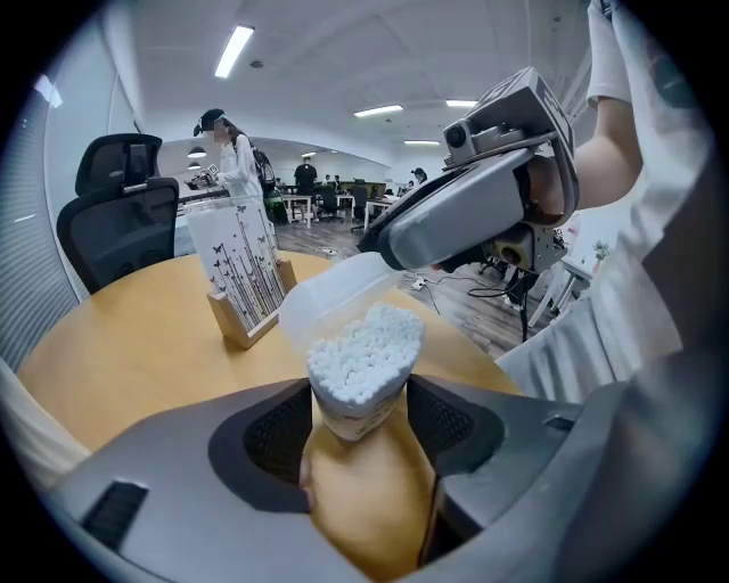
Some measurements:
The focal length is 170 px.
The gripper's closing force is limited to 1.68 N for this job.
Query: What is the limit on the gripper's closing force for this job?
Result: The gripper's closing force is limited to 1.68 N.
Query: farther from camera: the point at (469, 162) than the point at (469, 292)? Write 1 for yes and 0 for no.
Result: 0
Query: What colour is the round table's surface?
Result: The surface of the round table is a yellowish light brown.
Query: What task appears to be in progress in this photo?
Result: Handling a cotton swab container's lid
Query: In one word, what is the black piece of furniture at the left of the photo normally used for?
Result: Sitting
Query: Which is the more distant of the point at (385, 326) and the point at (211, 354)?
Result: the point at (211, 354)
Query: Tell me how far into the scene the cotton swab container at (354, 412) sits, measured from the camera. Round it. Spell it out.
Result: seven centimetres
